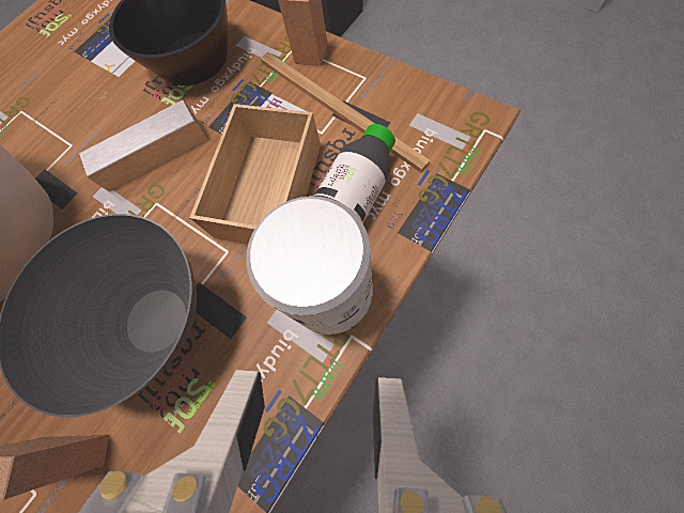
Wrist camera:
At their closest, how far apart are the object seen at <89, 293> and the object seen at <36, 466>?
Approx. 0.025 m.
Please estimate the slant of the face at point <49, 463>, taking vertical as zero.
Approx. 0°.
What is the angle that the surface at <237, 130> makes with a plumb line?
Approx. 0°.
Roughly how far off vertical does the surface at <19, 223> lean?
Approx. 14°.
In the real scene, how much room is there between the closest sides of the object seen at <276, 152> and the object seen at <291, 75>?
Approx. 0.038 m.
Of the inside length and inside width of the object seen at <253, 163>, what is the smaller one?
Approx. 0.072 m.
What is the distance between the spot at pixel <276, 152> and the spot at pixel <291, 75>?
Approx. 0.099 m.
